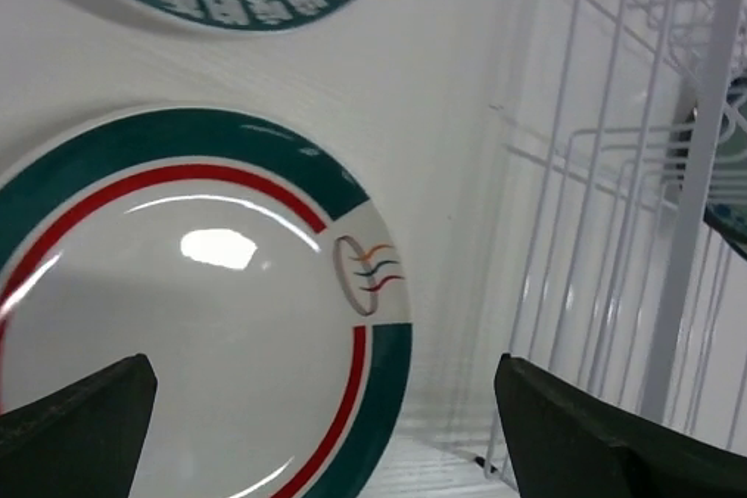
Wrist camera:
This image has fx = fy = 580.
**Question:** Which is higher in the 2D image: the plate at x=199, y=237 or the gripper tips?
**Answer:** the plate at x=199, y=237

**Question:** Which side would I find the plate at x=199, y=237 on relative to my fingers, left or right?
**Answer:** left

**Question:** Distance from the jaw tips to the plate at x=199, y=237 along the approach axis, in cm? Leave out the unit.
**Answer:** 8.6

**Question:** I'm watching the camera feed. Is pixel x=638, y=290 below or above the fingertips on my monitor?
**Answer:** above

